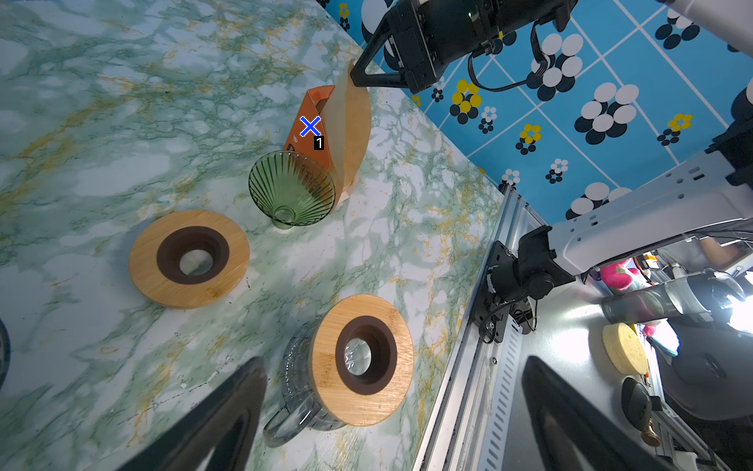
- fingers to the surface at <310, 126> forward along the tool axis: 0.30 meters
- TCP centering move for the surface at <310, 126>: left by 0.10 meters; up by 0.03 meters
